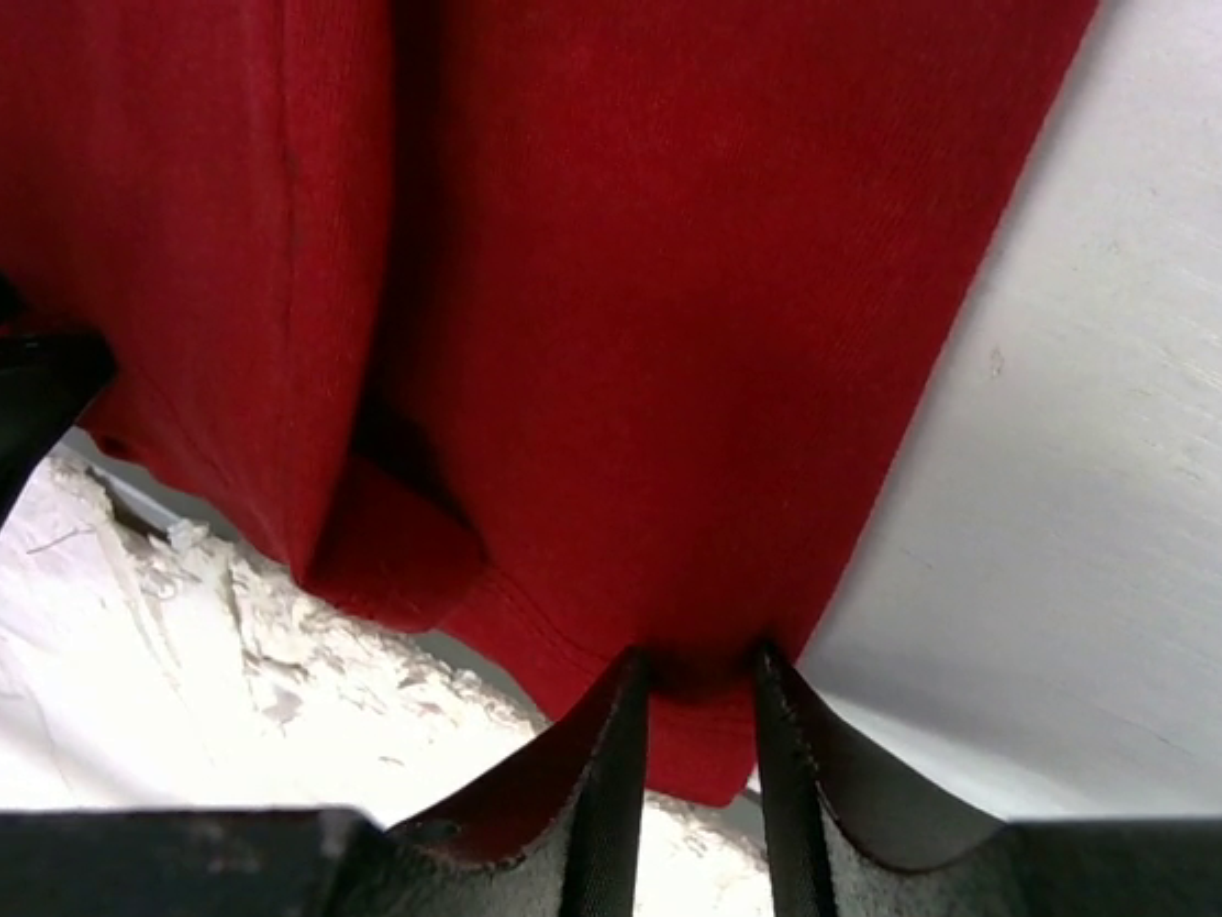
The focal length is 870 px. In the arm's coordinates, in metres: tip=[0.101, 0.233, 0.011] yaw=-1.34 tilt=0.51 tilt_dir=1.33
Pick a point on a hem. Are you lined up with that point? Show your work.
Hem: at (700, 750)
Where the gripper would land: (704, 645)
Gap right in the image ≈ 0.002 m
Gap up in the image ≈ -0.023 m
Image right, in the arm's axes = (cos(yaw), sin(yaw)) = (cos(-1.34), sin(-1.34)) = (0.229, -0.973)
Image up, in the arm's axes = (-sin(yaw), cos(yaw)) = (0.973, 0.229)
Move = gap right × image right + gap up × image up = 0.002 × (0.229, -0.973) + (-0.023) × (0.973, 0.229) = (-0.022, -0.007) m
New position = tip + move = (0.101, 0.233) + (-0.022, -0.007) = (0.079, 0.226) m
Distance to move = √((-0.022)² + (-0.007)²) = 0.023 m
Lined up (within 0.02 m)? 0.023 ≥ 0.02, so no
